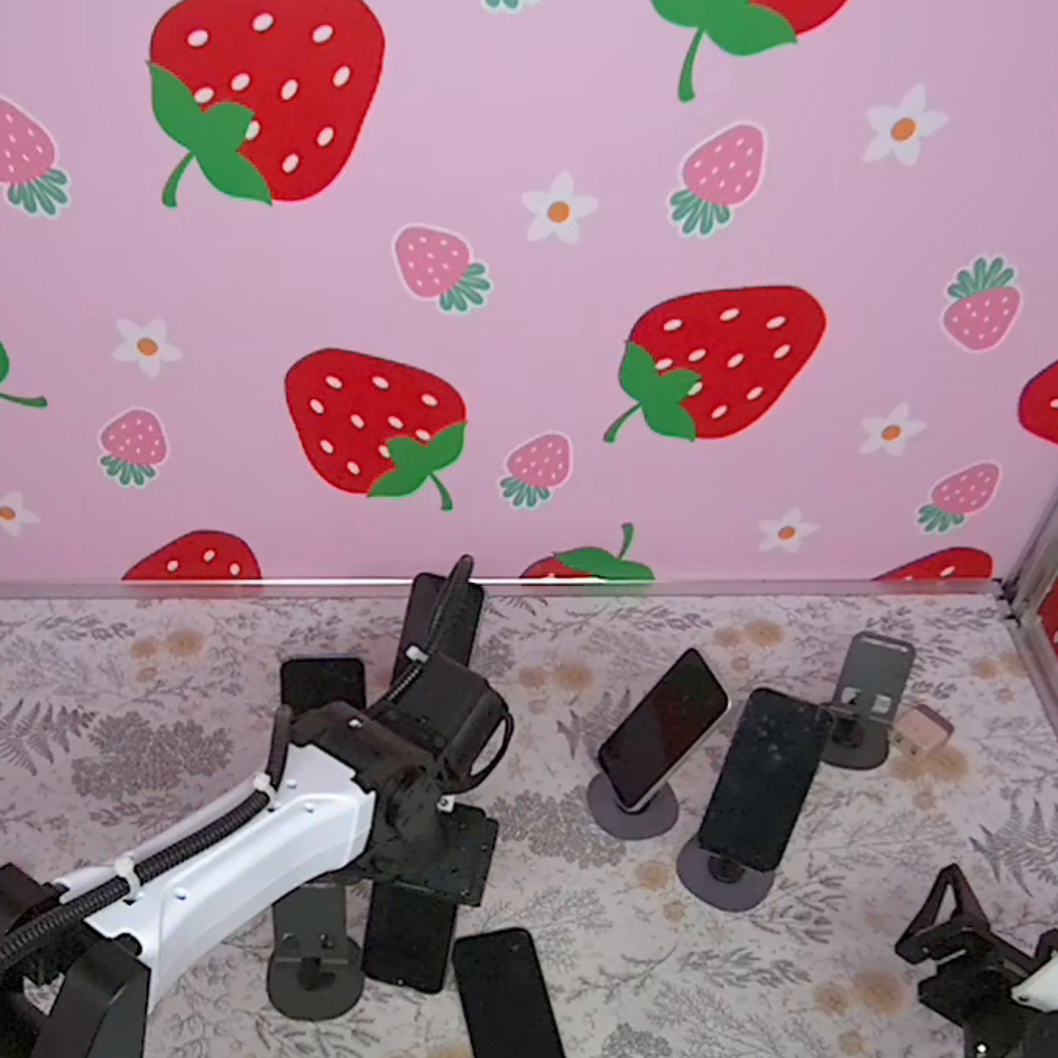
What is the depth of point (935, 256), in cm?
98.5
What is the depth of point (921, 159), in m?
0.919
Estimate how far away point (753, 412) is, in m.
1.106
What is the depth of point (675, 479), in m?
1.167
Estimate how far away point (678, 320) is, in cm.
103.7
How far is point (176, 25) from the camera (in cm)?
84.4
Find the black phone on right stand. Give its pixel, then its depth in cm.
(767, 772), 93.8 cm
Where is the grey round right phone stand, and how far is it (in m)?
(736, 887), 1.003 m
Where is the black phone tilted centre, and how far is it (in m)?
(686, 692), 0.972 m
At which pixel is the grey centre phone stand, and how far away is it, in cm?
(627, 826), 103.9 cm
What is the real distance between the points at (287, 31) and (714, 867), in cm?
76.1
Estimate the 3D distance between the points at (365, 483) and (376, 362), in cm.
14.7
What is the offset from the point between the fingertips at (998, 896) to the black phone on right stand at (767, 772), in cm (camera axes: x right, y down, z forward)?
-13.4, -8.3, 11.1
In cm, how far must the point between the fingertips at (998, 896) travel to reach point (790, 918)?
19.4
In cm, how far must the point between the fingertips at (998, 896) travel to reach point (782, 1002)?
19.6
